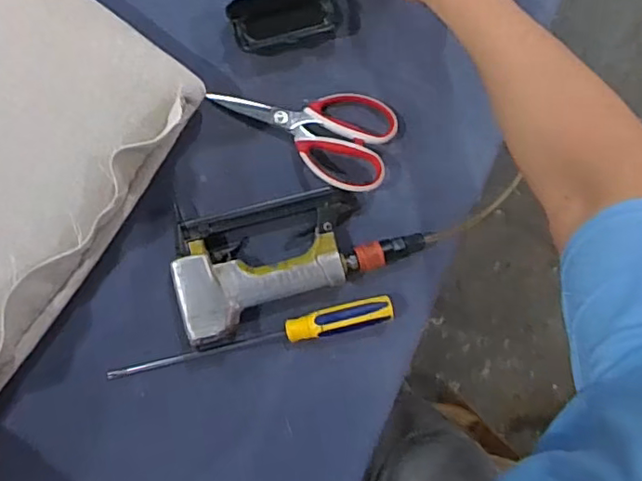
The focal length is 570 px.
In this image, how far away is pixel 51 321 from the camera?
0.559m

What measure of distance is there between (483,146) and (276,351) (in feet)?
1.048

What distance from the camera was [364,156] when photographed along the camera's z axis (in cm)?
58.0

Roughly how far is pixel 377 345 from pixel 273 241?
16.3cm

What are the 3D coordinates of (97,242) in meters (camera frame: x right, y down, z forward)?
(-0.213, 0.002, 0.545)

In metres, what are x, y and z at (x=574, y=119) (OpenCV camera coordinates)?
(0.184, -0.088, 0.409)

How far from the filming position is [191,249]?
0.556 metres

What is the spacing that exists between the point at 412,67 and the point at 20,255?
1.403ft

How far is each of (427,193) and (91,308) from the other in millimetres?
372

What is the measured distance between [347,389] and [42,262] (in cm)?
33.4

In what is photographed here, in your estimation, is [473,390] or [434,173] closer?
[434,173]

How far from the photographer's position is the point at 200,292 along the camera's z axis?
55.5 centimetres

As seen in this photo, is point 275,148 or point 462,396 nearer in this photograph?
point 275,148

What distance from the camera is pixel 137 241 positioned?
0.579 meters

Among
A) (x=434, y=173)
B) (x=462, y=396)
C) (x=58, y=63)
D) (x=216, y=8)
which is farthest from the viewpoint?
(x=462, y=396)

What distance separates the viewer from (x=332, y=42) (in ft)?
1.904

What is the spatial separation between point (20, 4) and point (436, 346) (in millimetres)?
1127

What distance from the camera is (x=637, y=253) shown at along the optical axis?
1.099 feet

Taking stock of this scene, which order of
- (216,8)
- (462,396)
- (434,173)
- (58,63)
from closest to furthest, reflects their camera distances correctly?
(58,63), (216,8), (434,173), (462,396)

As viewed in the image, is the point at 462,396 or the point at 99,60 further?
the point at 462,396

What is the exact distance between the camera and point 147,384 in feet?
1.946

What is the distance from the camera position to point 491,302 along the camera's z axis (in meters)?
1.411

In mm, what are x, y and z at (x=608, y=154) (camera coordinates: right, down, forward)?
(199, -60, 391)
